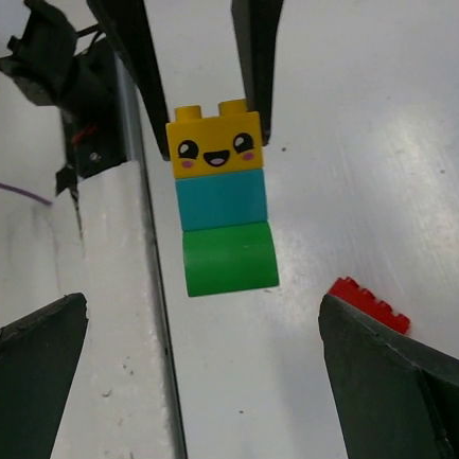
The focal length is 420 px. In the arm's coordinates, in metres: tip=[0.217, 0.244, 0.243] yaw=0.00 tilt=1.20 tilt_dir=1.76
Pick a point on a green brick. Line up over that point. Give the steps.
Green brick: at (232, 259)
Spot straight below the gripper: (201, 304)
Offset right in the picture ≈ 0.015 m
Offset up in the picture ≈ 0.014 m
Picture right, in the arm's axes = (cos(yaw), sin(yaw)) = (cos(0.00), sin(0.00)) = (1.000, 0.000)
Picture up, in the arm's axes = (-sin(yaw), cos(yaw)) = (0.000, 1.000)
Move = offset right × picture right + offset up × picture up = 0.015 × (1.000, 0.000) + 0.014 × (0.000, 1.000) = (0.015, 0.014) m
Goal = tip + move = (0.217, 0.244) + (0.015, 0.014) = (0.232, 0.258) m
Distance to move = √(0.015² + 0.014²) = 0.021 m
Already lined up (within 0.02 m)? 0.021 ≥ 0.02, so no
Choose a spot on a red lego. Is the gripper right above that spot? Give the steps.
Red lego: at (346, 288)
Spot straight below the gripper: (201, 304)
Offset right in the picture ≈ 0.020 m
Offset up in the picture ≈ 0.041 m
Picture right, in the arm's axes = (cos(yaw), sin(yaw)) = (cos(0.00), sin(0.00)) = (1.000, 0.000)
Picture up, in the arm's axes = (-sin(yaw), cos(yaw)) = (0.000, 1.000)
Move = offset right × picture right + offset up × picture up = 0.020 × (1.000, 0.000) + 0.041 × (0.000, 1.000) = (0.020, 0.041) m
Goal = tip + move = (0.217, 0.244) + (0.020, 0.041) = (0.237, 0.285) m
Distance to move = √(0.020² + 0.041²) = 0.046 m
Lined up (within 0.02 m)? 0.046 ≥ 0.02, so no
